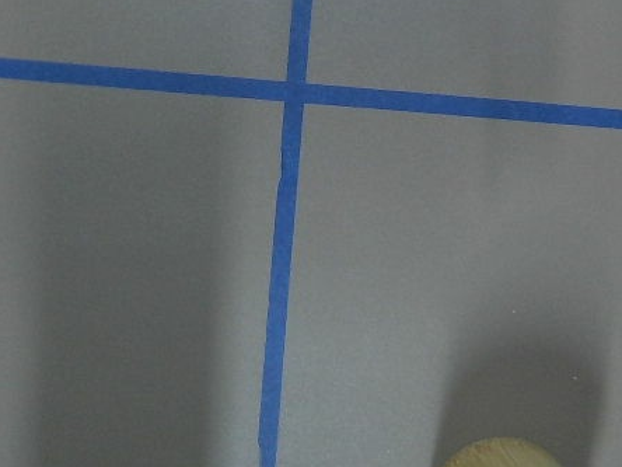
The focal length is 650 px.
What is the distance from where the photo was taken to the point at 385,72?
32.4 centimetres

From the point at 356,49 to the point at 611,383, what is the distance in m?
0.22

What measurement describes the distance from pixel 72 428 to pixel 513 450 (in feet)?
0.73

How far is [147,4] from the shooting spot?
1.069ft

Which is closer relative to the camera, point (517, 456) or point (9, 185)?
point (517, 456)

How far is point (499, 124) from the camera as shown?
1.064ft

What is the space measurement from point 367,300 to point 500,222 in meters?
0.08

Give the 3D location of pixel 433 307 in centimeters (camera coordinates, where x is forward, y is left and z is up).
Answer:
(33.3, -6.3, -3.8)

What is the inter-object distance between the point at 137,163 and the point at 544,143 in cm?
20.7

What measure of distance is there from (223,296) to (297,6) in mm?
152

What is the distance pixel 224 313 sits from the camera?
1.105ft

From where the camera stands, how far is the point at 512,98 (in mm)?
323

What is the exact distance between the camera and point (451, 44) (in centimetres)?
32.2

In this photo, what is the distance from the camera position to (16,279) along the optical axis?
339 mm

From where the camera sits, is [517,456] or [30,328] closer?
[517,456]

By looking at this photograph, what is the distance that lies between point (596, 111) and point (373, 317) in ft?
0.51

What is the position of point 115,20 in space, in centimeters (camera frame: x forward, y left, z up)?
(32.7, 9.7, 10.6)

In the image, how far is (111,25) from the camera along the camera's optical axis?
12.88 inches

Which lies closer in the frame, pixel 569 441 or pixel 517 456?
pixel 517 456

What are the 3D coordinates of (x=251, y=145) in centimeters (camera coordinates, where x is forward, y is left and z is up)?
(33.0, 3.0, 4.5)

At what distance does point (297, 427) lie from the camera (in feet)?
1.12
